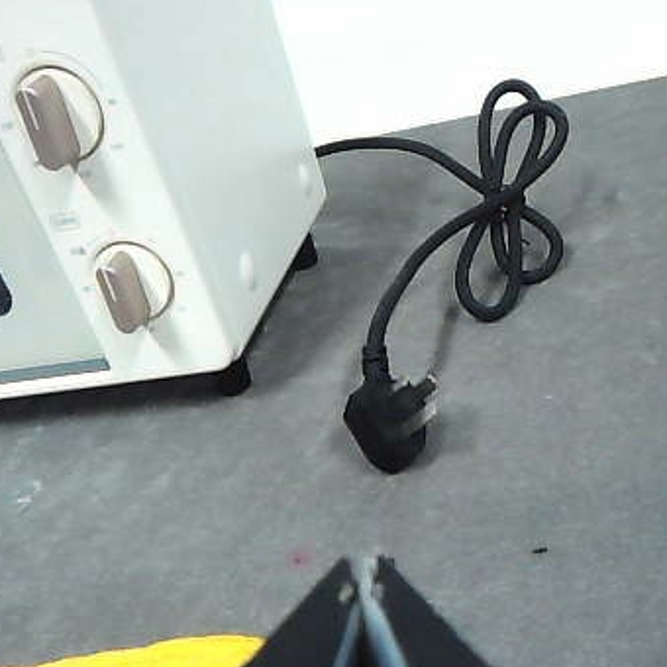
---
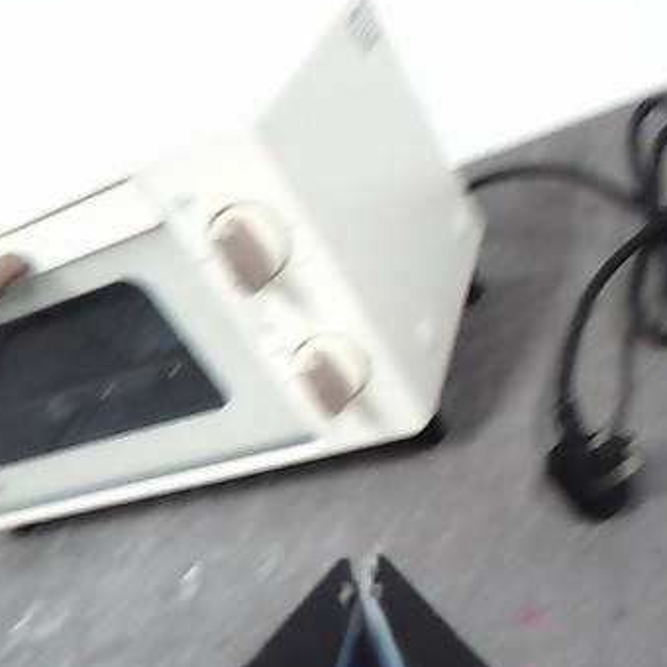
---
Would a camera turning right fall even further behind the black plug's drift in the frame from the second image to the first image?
Yes
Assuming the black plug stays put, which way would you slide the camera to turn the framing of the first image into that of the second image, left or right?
Left
